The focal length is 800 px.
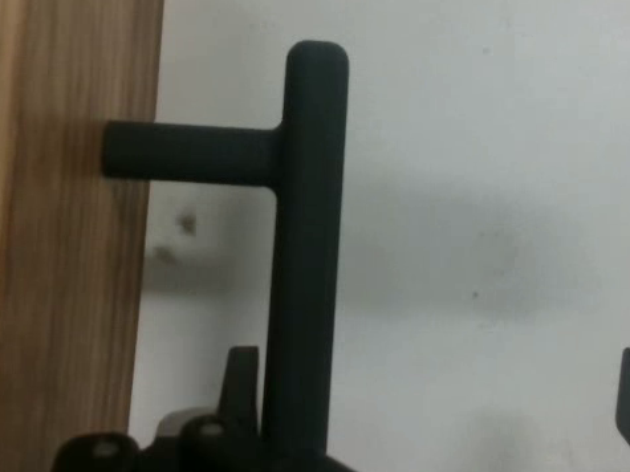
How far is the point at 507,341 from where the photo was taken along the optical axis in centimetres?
25.0

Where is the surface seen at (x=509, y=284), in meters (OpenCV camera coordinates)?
(0.061, 0.015, 0.252)

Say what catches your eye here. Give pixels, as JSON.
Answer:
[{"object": "handle", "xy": [309, 252]}]

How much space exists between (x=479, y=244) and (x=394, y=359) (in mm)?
45

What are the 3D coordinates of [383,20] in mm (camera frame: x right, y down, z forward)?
(22, -70, 259)

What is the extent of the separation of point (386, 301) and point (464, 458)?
0.173 feet

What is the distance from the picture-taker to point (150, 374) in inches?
9.85

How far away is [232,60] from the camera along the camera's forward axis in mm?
259

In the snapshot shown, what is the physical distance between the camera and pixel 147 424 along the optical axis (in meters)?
0.249

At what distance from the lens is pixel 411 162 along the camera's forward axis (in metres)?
0.255

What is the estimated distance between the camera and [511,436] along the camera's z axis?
9.76 inches

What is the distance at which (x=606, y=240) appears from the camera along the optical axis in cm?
25.3

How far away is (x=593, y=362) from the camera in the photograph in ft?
0.819

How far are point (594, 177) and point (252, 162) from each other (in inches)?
5.31
